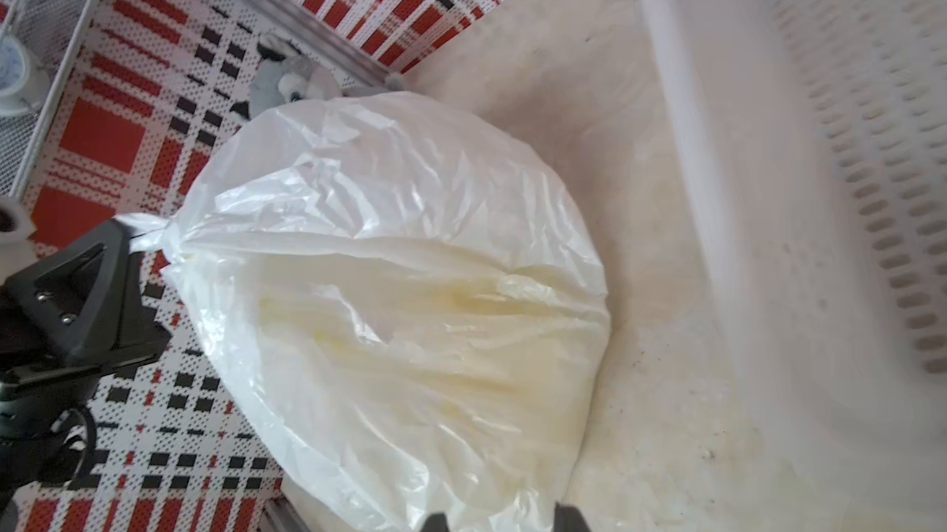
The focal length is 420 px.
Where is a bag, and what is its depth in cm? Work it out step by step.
Position in the image: (421, 426)
Edge pixels: (257, 433), (581, 217)
Size in the image = sqrt((581 - 257)^2 + (433 - 217)^2) = 389 px
Real size: about 21.3 cm
Distance from the camera = focal length * real size / size in the image = 420 * 21.3 / 389 = 23.0 cm
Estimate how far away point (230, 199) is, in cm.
21.1
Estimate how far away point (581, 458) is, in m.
0.299
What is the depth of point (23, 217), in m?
0.304
